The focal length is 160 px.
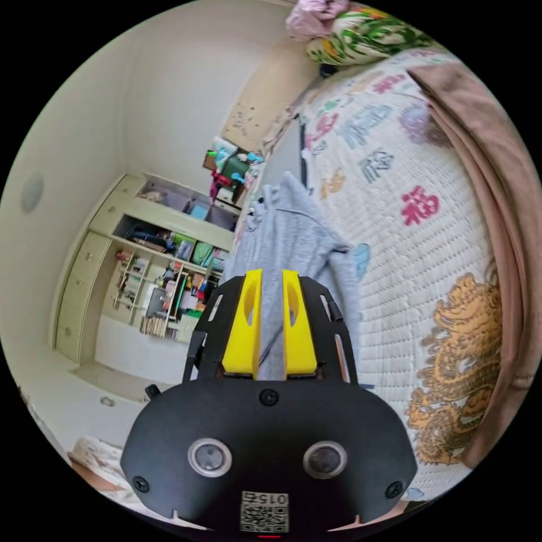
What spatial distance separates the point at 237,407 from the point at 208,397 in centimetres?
1.1

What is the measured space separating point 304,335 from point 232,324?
0.04 m

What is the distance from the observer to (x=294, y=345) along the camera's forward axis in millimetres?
68

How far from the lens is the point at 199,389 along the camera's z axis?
0.147 ft

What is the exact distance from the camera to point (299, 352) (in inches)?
2.59

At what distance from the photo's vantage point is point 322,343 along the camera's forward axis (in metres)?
0.07

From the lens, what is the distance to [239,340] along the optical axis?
0.232 feet

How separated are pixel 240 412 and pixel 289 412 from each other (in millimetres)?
16

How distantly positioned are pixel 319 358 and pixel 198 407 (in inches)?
2.03

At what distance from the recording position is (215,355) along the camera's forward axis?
0.208ft

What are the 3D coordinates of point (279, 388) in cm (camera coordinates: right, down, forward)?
(0.3, 3.8, 4.7)

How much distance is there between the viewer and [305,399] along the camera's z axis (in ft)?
0.14

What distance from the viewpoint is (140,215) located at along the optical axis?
234.3 cm

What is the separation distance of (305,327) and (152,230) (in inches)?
141.21

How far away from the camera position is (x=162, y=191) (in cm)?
269.2

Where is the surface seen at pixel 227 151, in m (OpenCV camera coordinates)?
(-0.677, -1.909, 1.941)

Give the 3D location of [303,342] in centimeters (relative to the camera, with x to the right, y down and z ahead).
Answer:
(1.5, 3.0, 6.9)

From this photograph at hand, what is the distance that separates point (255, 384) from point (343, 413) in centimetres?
3.2
